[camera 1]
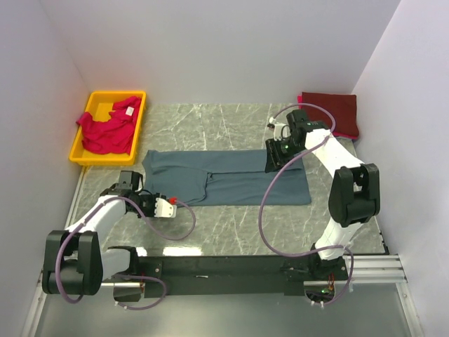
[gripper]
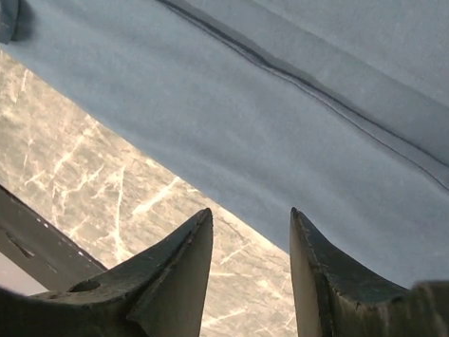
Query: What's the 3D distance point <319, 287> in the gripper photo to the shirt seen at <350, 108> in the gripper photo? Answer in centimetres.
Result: 15.3
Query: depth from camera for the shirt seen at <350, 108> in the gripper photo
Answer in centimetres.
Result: 20.6
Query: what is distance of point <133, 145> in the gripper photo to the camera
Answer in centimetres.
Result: 30.8
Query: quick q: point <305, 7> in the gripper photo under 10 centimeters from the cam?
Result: no
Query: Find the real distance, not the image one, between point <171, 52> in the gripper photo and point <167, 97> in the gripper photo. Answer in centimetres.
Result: 3.2
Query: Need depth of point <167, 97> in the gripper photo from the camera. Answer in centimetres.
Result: 26.8
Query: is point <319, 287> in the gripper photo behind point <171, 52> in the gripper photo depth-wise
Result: no
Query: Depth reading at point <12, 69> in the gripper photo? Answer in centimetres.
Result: 34.5
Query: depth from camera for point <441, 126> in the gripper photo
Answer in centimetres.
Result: 18.3
